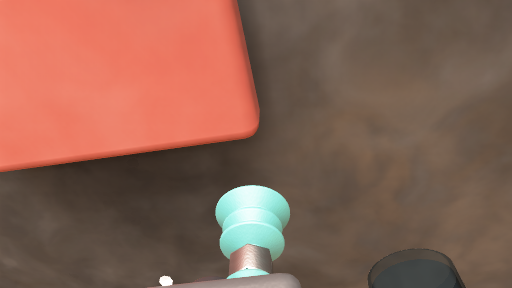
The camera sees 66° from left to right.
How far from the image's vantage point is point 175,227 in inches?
10.52

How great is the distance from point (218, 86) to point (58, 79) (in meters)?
0.070

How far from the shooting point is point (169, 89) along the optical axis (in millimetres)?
176

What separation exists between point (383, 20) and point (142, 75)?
0.364 feet

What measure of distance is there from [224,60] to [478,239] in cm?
21.6

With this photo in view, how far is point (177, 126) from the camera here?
0.615ft

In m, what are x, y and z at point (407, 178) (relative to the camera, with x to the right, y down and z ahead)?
(0.090, 0.021, 0.237)

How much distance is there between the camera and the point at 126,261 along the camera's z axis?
29.0 centimetres

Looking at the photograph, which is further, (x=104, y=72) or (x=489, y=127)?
(x=489, y=127)

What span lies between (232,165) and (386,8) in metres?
0.117

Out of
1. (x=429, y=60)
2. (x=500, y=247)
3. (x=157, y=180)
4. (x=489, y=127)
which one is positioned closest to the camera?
(x=429, y=60)

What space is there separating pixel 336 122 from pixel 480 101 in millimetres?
74

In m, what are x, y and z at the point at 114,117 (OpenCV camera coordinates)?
(-0.066, -0.012, 0.185)

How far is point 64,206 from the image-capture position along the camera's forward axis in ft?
0.846

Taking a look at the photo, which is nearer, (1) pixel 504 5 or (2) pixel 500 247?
(1) pixel 504 5

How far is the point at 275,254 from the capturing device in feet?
0.404

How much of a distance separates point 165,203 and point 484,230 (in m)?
0.209

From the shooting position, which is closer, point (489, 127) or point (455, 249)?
point (489, 127)

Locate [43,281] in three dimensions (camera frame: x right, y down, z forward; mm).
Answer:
(-164, 106, 307)

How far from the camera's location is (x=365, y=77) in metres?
0.199

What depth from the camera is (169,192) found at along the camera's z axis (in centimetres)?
24.8

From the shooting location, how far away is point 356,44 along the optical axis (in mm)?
189

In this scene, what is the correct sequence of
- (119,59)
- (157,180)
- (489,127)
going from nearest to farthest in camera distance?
(119,59)
(489,127)
(157,180)
